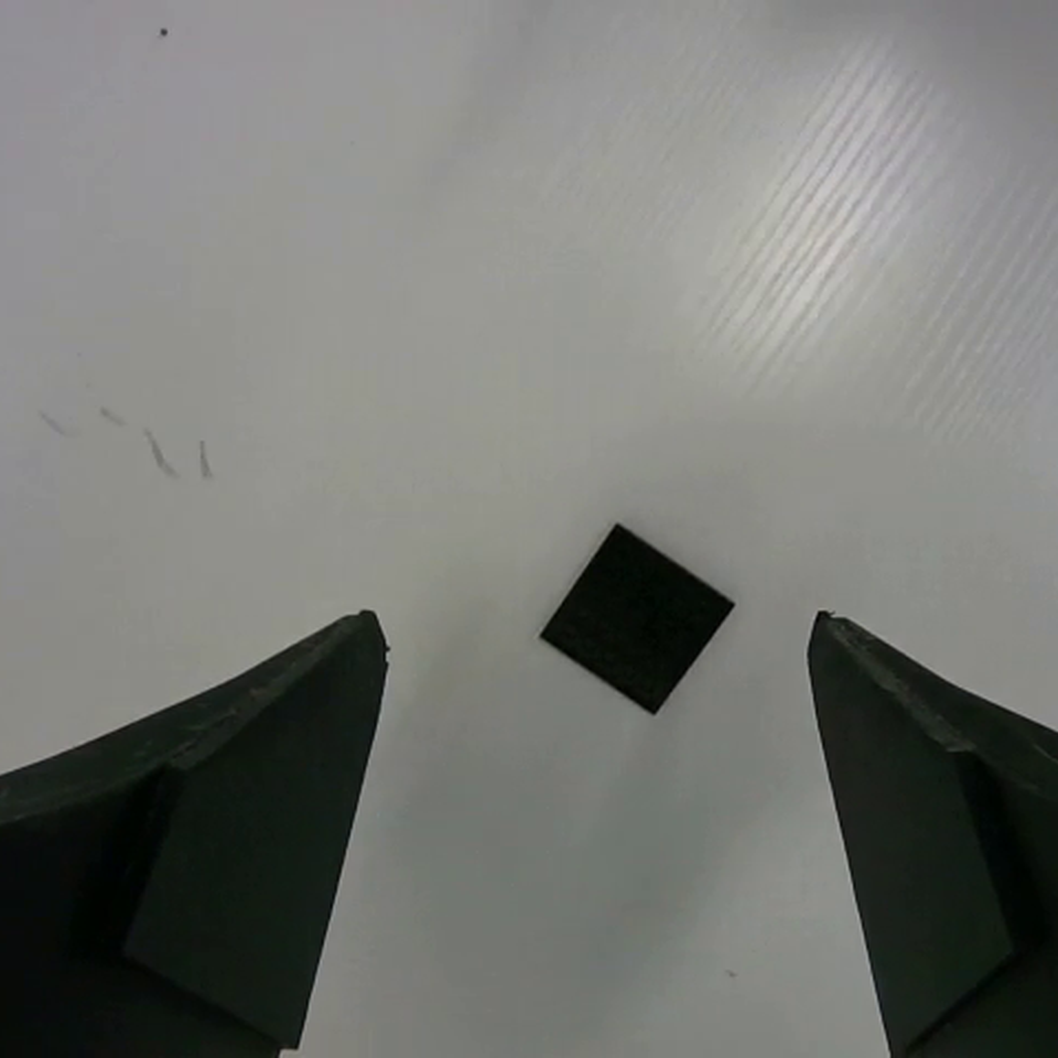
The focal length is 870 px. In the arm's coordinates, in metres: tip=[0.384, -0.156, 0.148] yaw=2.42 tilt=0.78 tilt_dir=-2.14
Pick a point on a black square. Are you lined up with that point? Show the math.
Black square: pixel (635, 618)
Spot straight below the gripper: (672, 540)
Error right in the picture: about -0.013 m
Error up in the picture: about -0.026 m
Picture right, in the arm's axes = (cos(yaw), sin(yaw)) = (cos(2.42), sin(2.42)) = (-0.751, 0.661)
Picture up, in the arm's axes = (-sin(yaw), cos(yaw)) = (-0.661, -0.751)
Move = error right * picture right + error up * picture up = -0.013 * (-0.751, 0.661) + (-0.026) * (-0.661, -0.751) = (0.027, 0.011) m
New position = tip + move = (0.384, -0.156) + (0.027, 0.011) = (0.411, -0.145) m
Length of the move = sqrt(0.027^2 + 0.011^2) = 0.029 m
Lined up (within 0.02 m)? 0.029 >= 0.02, so no
